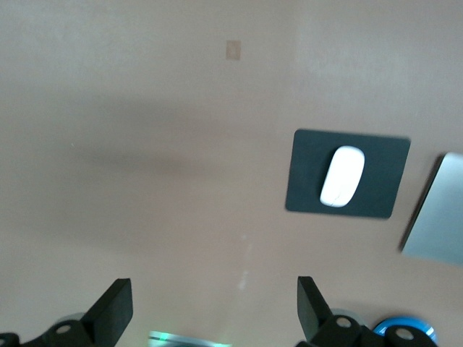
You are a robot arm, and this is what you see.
Q: Check the wrist cam and decide if the hand goes up or down to aim at the white mouse at [348, 162]. Tell me briefly.
A: Shift up, then it points at the white mouse at [348, 162].
Q: Would a 6 in advance of the TCP along its approach vector fall short of the white mouse at [348, 162]? Return a boolean.
A: True
Q: Relative to the hand, does the white mouse at [348, 162] fall on the left or right? Tell me briefly.
A: I'm going with right.
